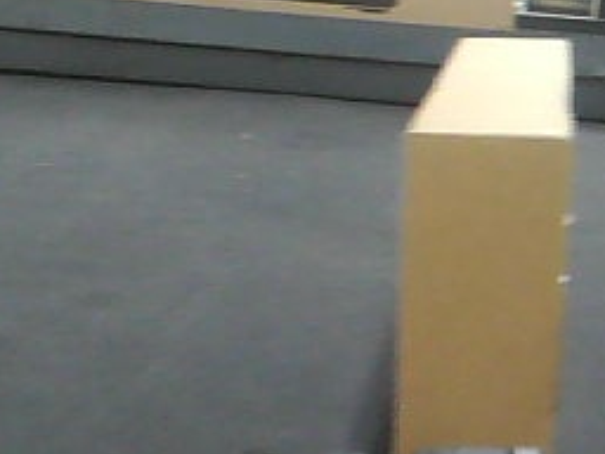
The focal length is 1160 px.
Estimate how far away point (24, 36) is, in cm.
112.6
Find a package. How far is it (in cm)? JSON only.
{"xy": [492, 128], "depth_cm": 37.8}
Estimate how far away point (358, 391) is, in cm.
53.1
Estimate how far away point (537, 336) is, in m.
0.39
